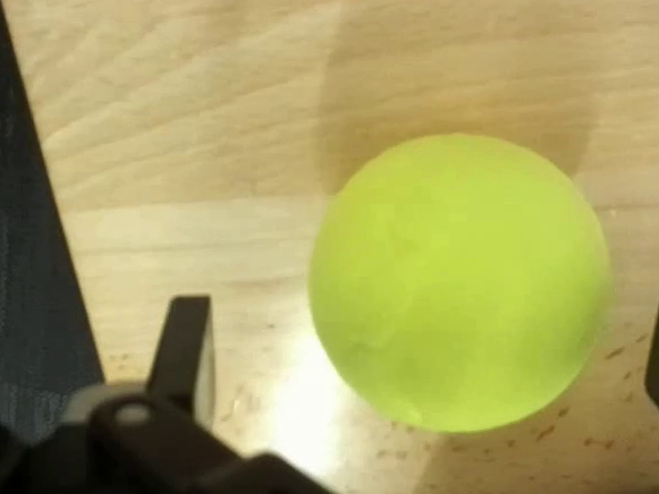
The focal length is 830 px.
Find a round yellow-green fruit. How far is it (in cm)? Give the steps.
Position in the image: (461, 281)
Edges: (416, 427), (502, 141)
Apparent span = sqrt((502 - 416)**2 + (427 - 141)**2) = 299 px
Physical span ~ 5.7 cm
Distance = focal length * physical span / apparent span = 830 * 5.7 / 299 = 15.8 cm
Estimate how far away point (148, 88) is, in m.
0.19
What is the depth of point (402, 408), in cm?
16.0
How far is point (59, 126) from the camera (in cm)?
19.3
